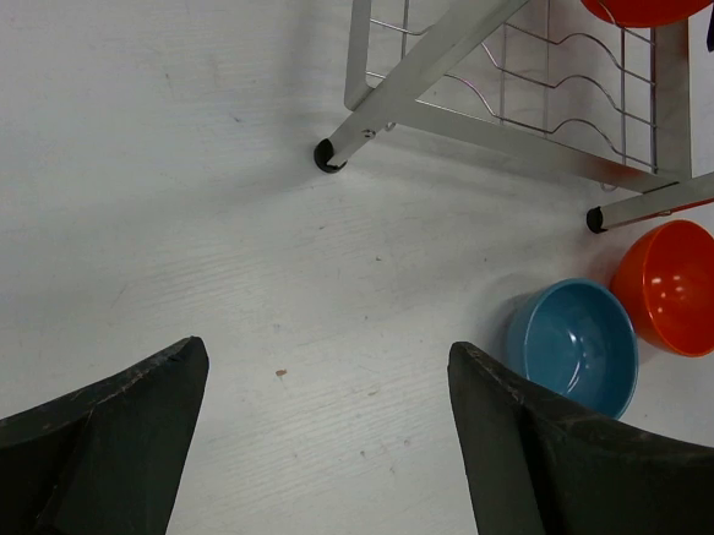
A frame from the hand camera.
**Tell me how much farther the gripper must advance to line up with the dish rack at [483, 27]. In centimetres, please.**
~11.6 cm.

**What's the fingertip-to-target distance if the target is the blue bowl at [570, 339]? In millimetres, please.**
~315 mm.

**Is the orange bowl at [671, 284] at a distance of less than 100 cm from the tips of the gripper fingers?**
Yes.

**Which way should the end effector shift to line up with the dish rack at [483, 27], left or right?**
Right.

